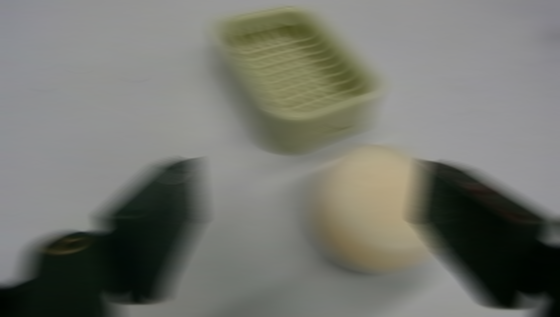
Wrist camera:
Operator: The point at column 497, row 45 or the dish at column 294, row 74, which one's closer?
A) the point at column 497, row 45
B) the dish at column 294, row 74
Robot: B) the dish at column 294, row 74
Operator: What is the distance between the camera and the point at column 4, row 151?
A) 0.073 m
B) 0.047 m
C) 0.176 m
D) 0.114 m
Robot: C) 0.176 m
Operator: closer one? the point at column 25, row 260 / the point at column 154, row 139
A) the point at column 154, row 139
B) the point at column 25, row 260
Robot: B) the point at column 25, row 260
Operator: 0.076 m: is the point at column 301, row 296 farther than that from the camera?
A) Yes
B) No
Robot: A) Yes
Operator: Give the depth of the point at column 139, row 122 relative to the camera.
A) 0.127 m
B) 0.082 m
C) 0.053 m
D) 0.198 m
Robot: D) 0.198 m
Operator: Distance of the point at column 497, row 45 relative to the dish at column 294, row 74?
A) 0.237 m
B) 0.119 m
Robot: A) 0.237 m
